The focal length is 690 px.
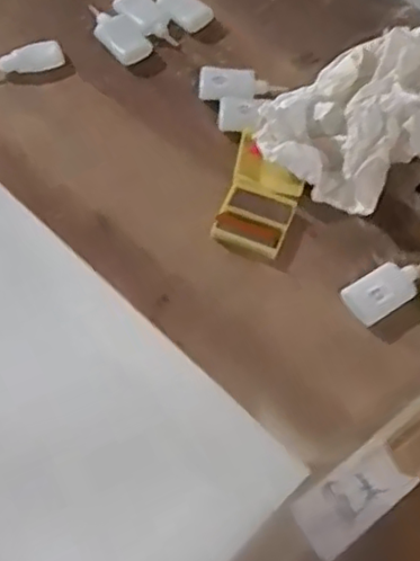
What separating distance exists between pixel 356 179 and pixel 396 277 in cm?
11.1

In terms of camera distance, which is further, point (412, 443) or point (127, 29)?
point (127, 29)

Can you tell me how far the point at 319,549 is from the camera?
0.571 meters

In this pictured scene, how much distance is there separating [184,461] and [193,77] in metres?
0.488

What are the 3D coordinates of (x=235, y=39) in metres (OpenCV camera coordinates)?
(0.033, -0.309, 0.883)

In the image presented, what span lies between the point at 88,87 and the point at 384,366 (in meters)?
0.482

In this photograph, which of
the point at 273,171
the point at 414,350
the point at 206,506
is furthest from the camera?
the point at 273,171

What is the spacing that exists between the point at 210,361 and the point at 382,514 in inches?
8.25

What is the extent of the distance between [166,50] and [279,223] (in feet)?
0.990

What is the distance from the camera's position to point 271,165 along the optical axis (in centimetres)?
76.5

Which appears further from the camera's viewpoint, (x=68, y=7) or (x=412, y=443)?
(x=68, y=7)

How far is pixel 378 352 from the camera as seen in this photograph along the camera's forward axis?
2.182ft

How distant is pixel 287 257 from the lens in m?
0.708

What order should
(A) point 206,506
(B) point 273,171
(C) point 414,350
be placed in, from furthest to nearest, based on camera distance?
(B) point 273,171 → (C) point 414,350 → (A) point 206,506

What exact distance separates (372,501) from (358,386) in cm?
11.0

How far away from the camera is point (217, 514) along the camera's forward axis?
1.884 feet

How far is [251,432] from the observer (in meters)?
0.611

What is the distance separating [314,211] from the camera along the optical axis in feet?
2.449

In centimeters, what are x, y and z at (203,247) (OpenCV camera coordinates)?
(-0.7, -3.5, 71.5)

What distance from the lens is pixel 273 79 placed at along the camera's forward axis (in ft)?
2.844

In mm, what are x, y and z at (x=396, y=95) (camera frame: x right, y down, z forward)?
(201, -199, 738)

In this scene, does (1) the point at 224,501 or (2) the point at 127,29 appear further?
(2) the point at 127,29

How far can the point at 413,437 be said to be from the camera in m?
0.593
